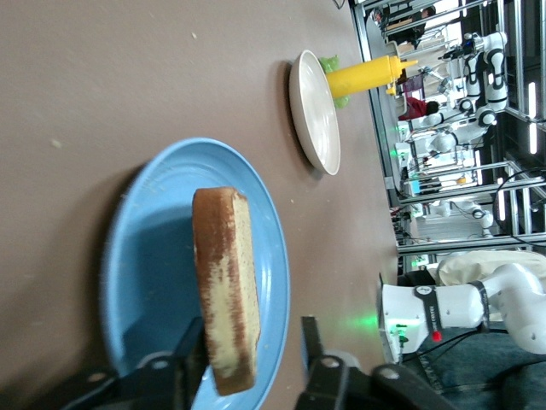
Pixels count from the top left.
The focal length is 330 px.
<question>Relative to the gripper, how far over to the left or right is the blue plate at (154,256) in centimetres? Format: JSON Count right as positive.</question>
<answer>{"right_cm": -6.4}</answer>
<question>my fingertips and the slice, less than 2 cm apart? Format: JSON</question>
<answer>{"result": false}</answer>
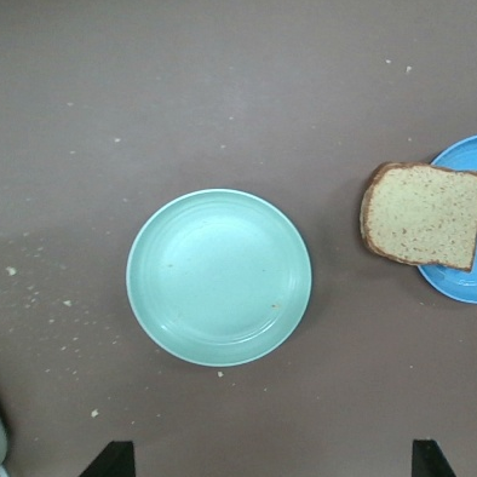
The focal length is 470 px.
<question>Relative to the gripper, how far over to the left or right is the green plate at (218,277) in centimetres? Format: JSON Use signs: + is right.</question>
<answer>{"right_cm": -8.8}</answer>
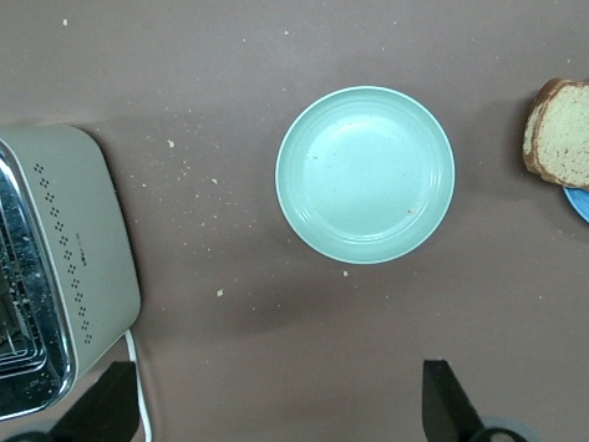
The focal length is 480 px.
<question>Relative to the gripper, how far over to the left or right is the toaster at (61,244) in centimetres? Format: JSON Use signs: + is right.</question>
<answer>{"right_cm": -20.6}</answer>
